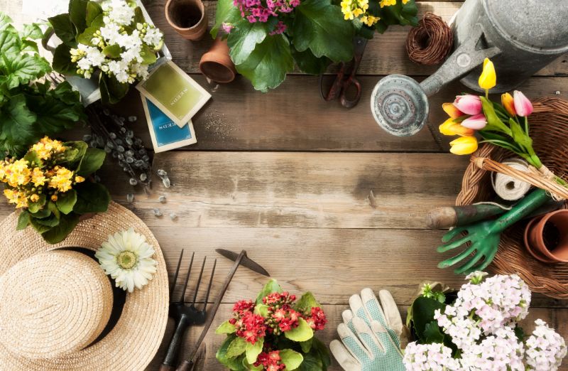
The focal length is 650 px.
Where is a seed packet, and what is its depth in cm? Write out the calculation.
Pixel: (174, 92)
Endpoints: (148, 75), (199, 109)
Apparent size = √((199 − 148)² + (109 − 75)²) = 61 px
Actual size ≈ 11.7 cm
Depth = focal length × actual size ÷ apparent size = 650 × 11.7 ÷ 61 = 124.7 cm
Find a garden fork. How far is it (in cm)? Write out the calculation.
Pixel: (184, 312)
Endpoints: (168, 370), (194, 252)
Apparent size = √((194 − 168)² + (370 − 252)²) = 121 px
Actual size ≈ 22.7 cm
Depth = focal length × actual size ÷ apparent size = 650 × 22.7 ÷ 121 = 121.9 cm
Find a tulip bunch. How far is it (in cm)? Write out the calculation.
Pixel: (490, 121)
Endpoints: (444, 104), (532, 139)
Apparent size = √((532 − 444)² + (139 − 104)²) = 95 px
Actual size ≈ 15.8 cm
Depth = focal length × actual size ÷ apparent size = 650 × 15.8 ÷ 95 = 108.1 cm
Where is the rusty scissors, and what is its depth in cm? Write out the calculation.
Pixel: (346, 77)
Endpoints: (339, 101), (363, 38)
Apparent size = √((363 − 339)² + (101 − 38)²) = 67 px
Actual size ≈ 12.8 cm
Depth = focal length × actual size ÷ apparent size = 650 × 12.8 ÷ 67 = 124.2 cm
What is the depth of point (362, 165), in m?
1.265
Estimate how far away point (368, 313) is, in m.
1.225
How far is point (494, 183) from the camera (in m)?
1.145
